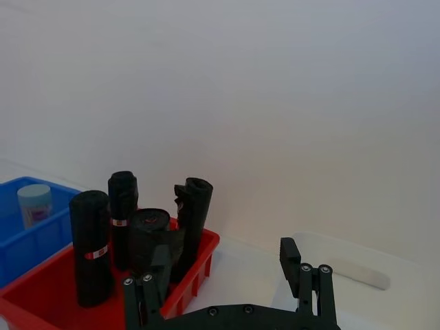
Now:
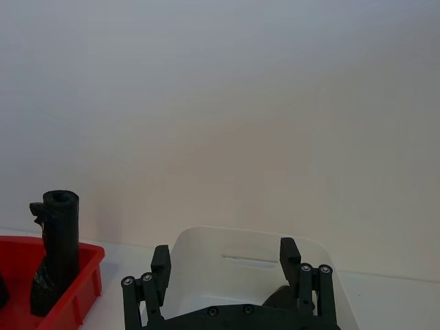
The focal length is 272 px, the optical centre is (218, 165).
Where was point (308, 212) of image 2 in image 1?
[428, 243]
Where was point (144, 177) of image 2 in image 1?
[259, 178]
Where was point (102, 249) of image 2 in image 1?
[218, 237]
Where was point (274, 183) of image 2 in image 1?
[393, 206]
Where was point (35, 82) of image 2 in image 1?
[182, 84]
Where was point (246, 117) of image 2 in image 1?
[375, 136]
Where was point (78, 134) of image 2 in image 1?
[207, 132]
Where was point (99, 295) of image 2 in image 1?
[208, 275]
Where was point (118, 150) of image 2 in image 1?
[240, 151]
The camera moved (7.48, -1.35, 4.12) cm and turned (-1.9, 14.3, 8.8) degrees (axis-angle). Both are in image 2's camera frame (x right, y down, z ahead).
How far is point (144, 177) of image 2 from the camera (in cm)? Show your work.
In image 1: (259, 178)
Lens distortion: small
Corrected for the turn = (259, 178) rotated by (1.9, -14.3, -8.8) degrees = (192, 168)
Shift in x = 192 - 144 = 48 px
Pixels from centre = 192 - 218 = -26 px
Depth = (focal length * move right - pixels from centre * move ahead) / shift = (272 * 7.48 - (-26) * 4.12) / 48 = (2034.56 - (-107.12)) / 48 = 2141.68 / 48 = 44.6 cm
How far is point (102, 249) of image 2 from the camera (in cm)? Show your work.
In image 1: (218, 237)
Lens distortion: small
Corrected for the turn = (218, 237) rotated by (1.9, -14.3, -8.8) degrees = (160, 234)
Shift in x = 160 - 102 = 58 px
Pixels from centre = 160 - 218 = -58 px
Depth = (focal length * move right - pixels from centre * move ahead) / shift = (272 * 7.48 - (-58) * 4.12) / 58 = (2034.56 - (-238.96)) / 58 = 2273.52 / 58 = 39.2 cm
